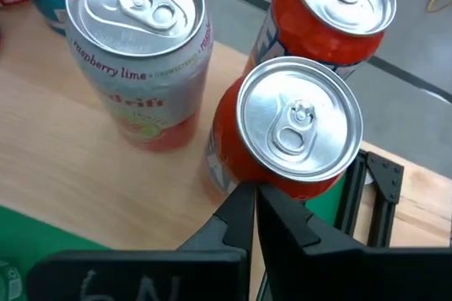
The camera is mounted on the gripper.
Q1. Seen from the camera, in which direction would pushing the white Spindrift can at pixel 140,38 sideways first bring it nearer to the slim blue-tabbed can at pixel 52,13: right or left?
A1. left

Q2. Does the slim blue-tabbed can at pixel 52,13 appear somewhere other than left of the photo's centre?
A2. no

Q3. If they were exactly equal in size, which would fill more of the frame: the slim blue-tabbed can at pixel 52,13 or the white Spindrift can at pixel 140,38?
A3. the white Spindrift can

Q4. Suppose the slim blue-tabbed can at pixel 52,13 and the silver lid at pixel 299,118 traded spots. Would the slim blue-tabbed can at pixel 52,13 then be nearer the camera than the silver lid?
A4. yes

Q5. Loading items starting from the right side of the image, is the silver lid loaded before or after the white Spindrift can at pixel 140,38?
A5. before

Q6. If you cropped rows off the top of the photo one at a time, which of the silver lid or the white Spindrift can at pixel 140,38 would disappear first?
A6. the white Spindrift can

